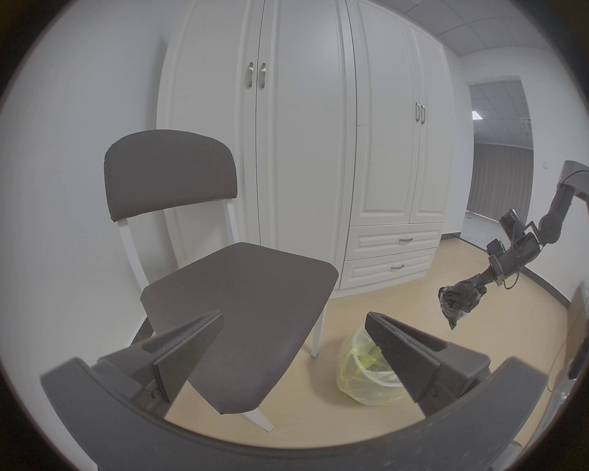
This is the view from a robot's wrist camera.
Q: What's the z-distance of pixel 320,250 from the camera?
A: Its depth is about 0.730 m.
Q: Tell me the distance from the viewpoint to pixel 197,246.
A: The depth is 0.616 m.
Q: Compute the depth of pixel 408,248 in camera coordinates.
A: Around 0.844 m.
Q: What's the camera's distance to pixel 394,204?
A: Close to 0.717 m.
